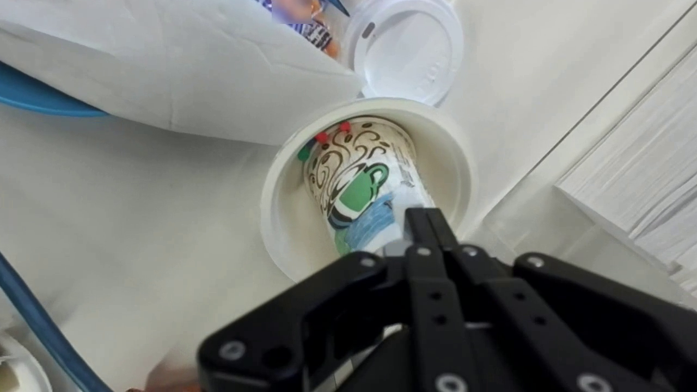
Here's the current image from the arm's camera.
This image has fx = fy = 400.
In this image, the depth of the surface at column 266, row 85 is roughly 21 cm.
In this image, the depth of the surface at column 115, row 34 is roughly 18 cm.
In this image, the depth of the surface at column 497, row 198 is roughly 35 cm.
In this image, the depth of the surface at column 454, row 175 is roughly 28 cm.
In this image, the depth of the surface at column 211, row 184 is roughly 30 cm.
